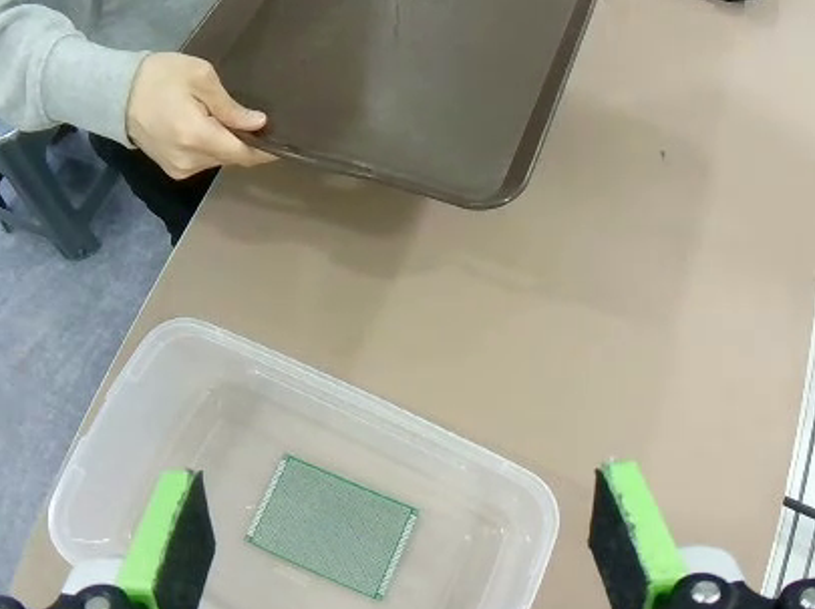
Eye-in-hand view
the green PCB camera depth:
55 cm
the green PCB end-to-end length:
12 cm
